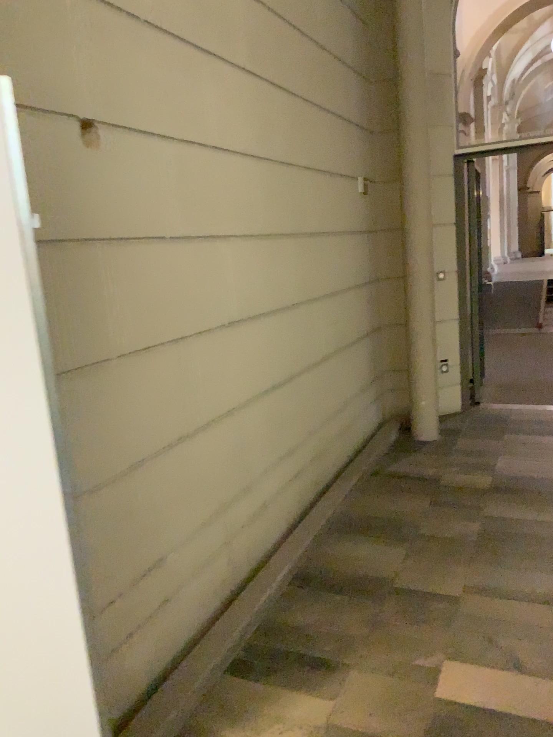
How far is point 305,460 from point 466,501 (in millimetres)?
964

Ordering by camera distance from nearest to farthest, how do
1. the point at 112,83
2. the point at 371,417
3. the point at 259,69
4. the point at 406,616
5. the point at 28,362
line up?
the point at 28,362 → the point at 112,83 → the point at 406,616 → the point at 259,69 → the point at 371,417

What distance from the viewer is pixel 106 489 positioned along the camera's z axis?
2.07 meters

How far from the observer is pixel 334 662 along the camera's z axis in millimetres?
2299

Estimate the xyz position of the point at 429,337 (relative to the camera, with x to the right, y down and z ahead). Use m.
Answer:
(1.15, -0.18, 4.59)

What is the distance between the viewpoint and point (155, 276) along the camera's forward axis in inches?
91.3

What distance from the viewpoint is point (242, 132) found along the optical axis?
9.66ft

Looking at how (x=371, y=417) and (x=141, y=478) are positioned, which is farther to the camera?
(x=371, y=417)

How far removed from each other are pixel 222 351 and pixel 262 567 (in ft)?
3.56

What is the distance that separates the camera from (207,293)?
8.73 feet

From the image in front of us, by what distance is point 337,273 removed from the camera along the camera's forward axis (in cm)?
418

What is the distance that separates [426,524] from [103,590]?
1.88 metres

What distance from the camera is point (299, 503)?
142 inches

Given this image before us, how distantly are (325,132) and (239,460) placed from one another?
2290 millimetres

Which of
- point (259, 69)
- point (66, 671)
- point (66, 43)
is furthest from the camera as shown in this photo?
point (259, 69)

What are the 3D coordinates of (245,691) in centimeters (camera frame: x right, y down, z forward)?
(-11, 118, 218)

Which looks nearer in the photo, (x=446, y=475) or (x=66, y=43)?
(x=66, y=43)

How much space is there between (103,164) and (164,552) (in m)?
1.45

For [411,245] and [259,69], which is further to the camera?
[411,245]

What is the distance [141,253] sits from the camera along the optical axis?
7.34 feet

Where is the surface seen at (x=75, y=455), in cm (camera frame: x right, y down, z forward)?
(-63, 30, 191)

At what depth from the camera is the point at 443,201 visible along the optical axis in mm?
4395

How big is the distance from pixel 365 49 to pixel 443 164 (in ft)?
4.12
